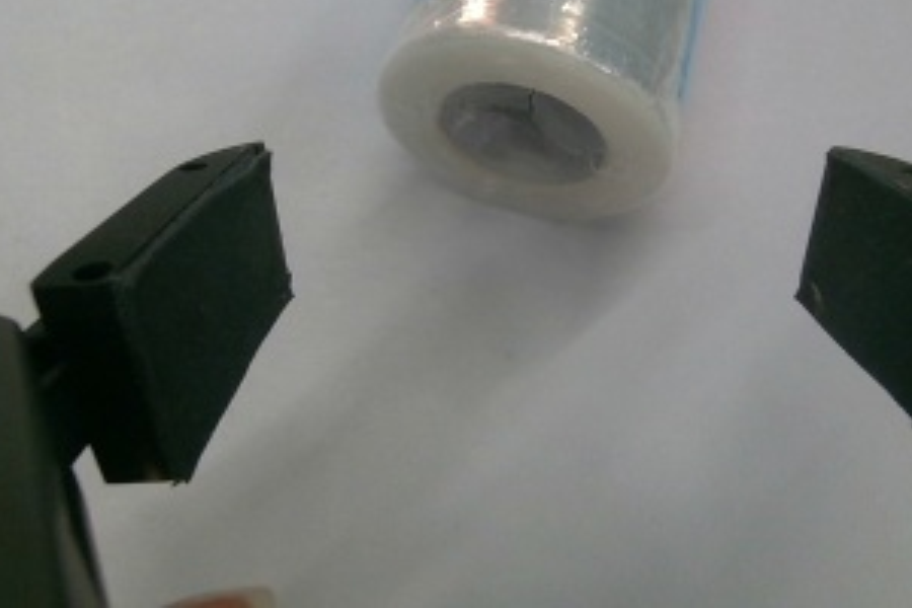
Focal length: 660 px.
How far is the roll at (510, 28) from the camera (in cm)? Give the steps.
Physical span ~ 5.1 cm
Edges: (413, 12), (686, 57)
Span in the image = sqrt((686 - 413)**2 + (57 - 12)**2) = 277 px
Distance = focal length * physical span / span in the image = 660 * 5.1 / 277 = 12.2 cm
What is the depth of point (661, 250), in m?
0.160
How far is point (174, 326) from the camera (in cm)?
7.4
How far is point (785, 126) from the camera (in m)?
0.177
